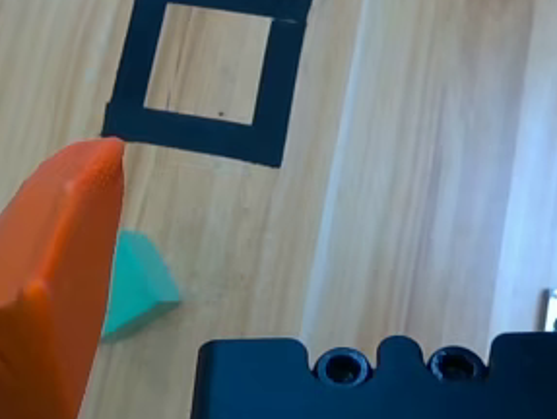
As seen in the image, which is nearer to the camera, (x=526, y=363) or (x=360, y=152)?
(x=526, y=363)

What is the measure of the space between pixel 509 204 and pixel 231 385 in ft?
1.082

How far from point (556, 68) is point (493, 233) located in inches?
3.64

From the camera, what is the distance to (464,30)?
398mm

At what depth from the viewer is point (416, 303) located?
1.270 feet

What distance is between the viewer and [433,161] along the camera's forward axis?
1.290 ft

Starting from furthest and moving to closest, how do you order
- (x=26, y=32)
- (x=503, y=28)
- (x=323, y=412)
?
(x=26, y=32) → (x=503, y=28) → (x=323, y=412)

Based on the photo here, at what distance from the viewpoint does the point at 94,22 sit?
0.434m

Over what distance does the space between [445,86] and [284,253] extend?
0.122 meters

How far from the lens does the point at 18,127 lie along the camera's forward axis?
0.434 metres

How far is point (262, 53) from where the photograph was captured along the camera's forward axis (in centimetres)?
41.5

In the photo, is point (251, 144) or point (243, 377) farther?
point (251, 144)

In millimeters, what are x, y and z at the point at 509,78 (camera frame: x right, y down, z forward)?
(121, -69, 391)

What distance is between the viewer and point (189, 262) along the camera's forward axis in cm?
40.9

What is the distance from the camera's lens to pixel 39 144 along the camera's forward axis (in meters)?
0.431

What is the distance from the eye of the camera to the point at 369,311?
39.0cm

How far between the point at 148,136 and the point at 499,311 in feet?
0.673

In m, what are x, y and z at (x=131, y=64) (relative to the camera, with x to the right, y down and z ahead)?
(-0.083, -0.082, 0.427)

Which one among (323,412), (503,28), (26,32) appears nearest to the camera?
(323,412)

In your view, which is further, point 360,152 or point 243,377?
point 360,152

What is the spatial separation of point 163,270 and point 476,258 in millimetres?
160

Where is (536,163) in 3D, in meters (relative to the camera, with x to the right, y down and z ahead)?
(0.131, -0.023, 0.384)

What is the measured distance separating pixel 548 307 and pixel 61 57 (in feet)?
0.968
